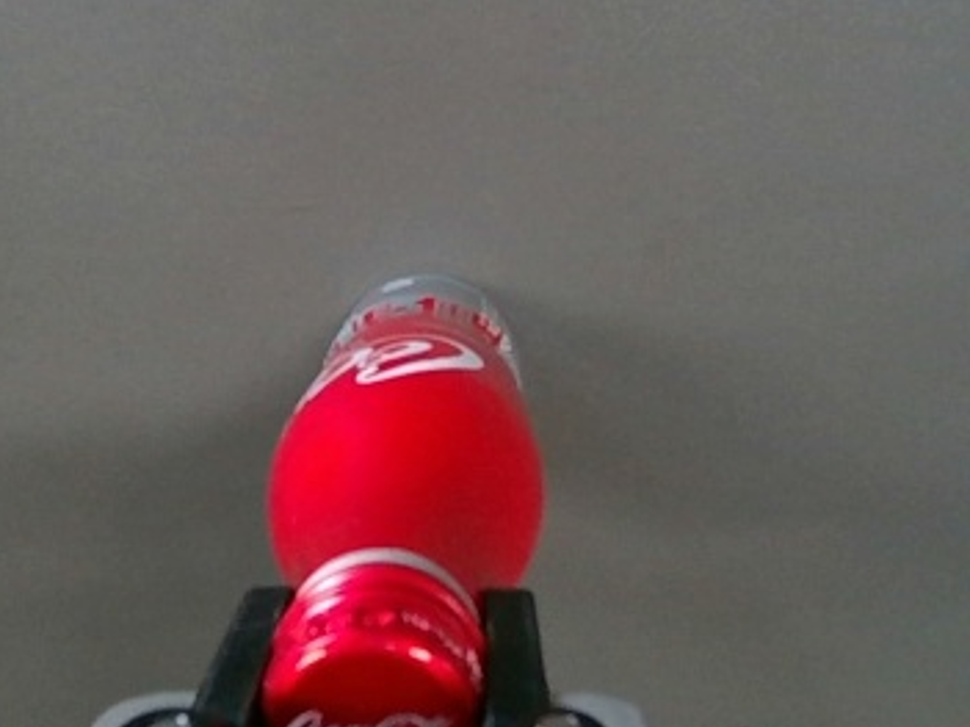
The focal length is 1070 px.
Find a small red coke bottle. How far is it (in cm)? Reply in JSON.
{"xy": [407, 490], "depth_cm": 16.0}
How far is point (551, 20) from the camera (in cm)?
29.1
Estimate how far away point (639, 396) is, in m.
0.31
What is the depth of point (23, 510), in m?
0.32
